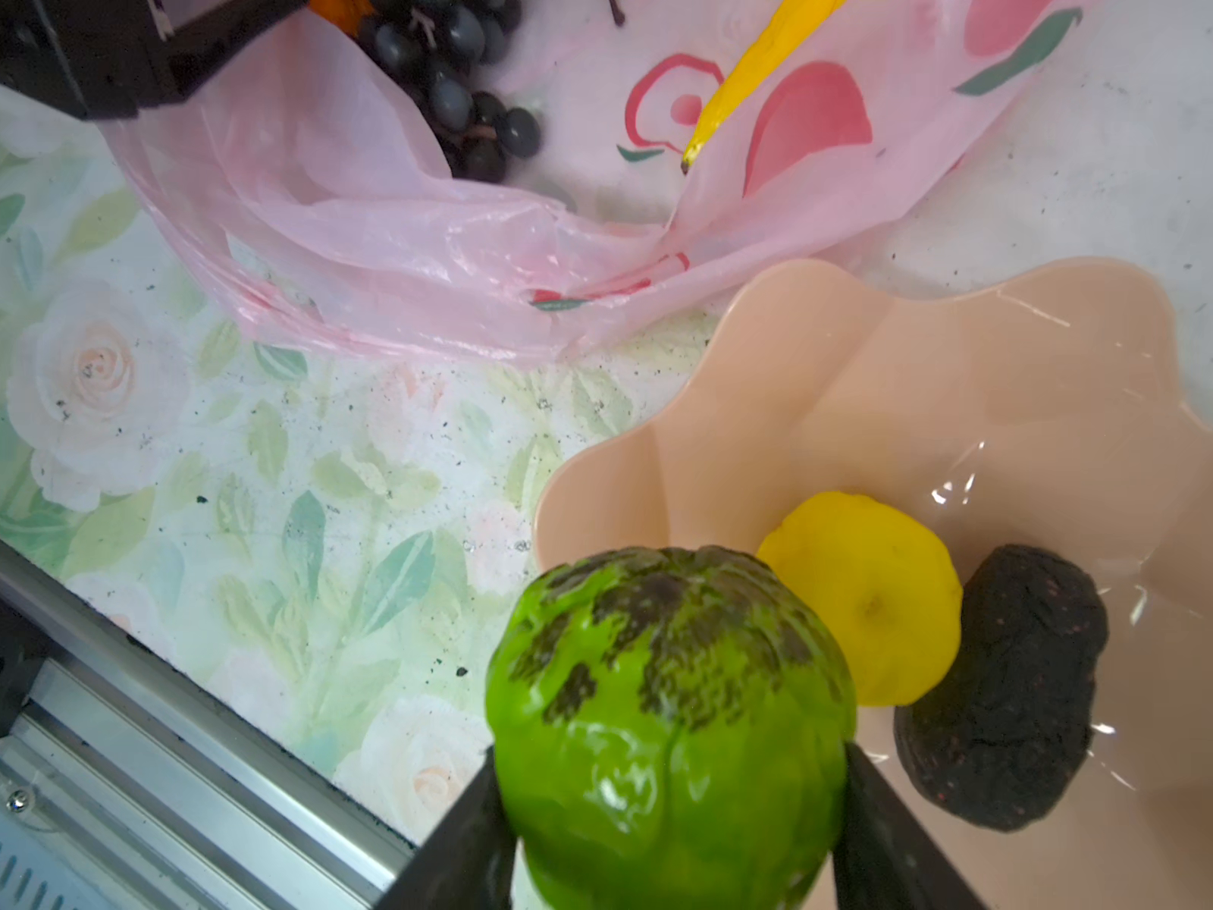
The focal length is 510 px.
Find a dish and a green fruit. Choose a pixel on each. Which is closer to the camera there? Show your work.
Dish: pixel (998, 409), depth ~ 17.8 cm
Green fruit: pixel (669, 696), depth ~ 7.1 cm
Compare the depths: 7.1 < 17.8
Closer to the camera: green fruit
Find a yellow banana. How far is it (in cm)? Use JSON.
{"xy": [770, 42], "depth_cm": 20.2}
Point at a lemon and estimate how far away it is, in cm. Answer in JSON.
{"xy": [851, 554], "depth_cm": 14.8}
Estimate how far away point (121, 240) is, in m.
0.270
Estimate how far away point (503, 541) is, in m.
0.233
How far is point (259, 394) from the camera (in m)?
0.254
